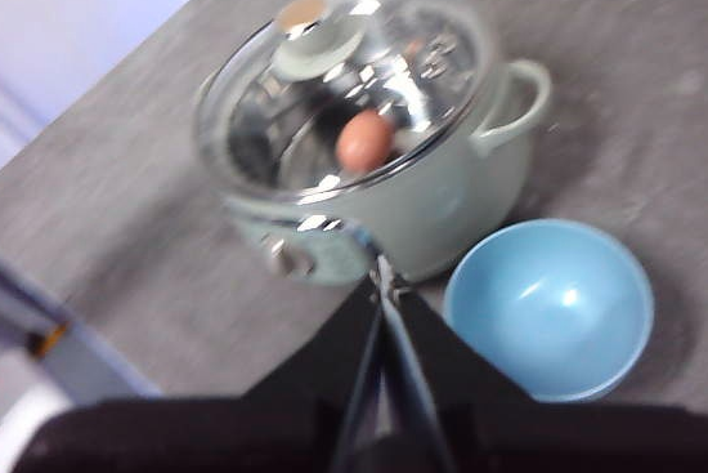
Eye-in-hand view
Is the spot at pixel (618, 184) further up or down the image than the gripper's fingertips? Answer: up
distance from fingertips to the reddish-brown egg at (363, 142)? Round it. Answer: ~32 centimetres
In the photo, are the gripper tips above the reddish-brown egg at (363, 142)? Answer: no
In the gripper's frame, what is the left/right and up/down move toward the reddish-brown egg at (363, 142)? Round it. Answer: 2 centimetres to the left, 7 centimetres down
